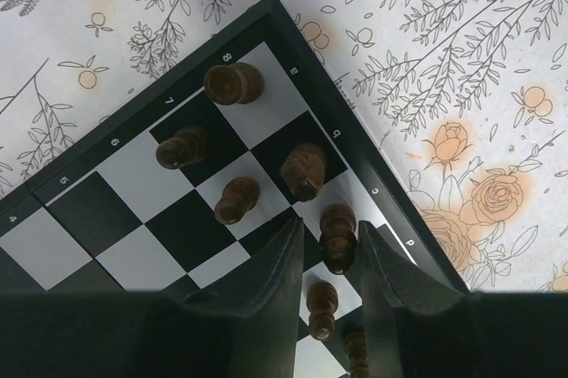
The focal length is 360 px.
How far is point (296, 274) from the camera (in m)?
0.113
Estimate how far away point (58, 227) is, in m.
0.168
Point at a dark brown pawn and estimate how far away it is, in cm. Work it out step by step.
Pixel: (181, 150)
Edges: (177, 132), (186, 164)
Size in pixels = √((186 − 177)² + (164 − 132)²) = 33 px
True size ≈ 1.3 cm
Depth = focal length × true size / size in pixels = 360 × 1.3 / 33 = 14.2 cm
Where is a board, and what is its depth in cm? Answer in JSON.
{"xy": [105, 227], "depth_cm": 16.8}
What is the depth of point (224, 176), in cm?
16.2
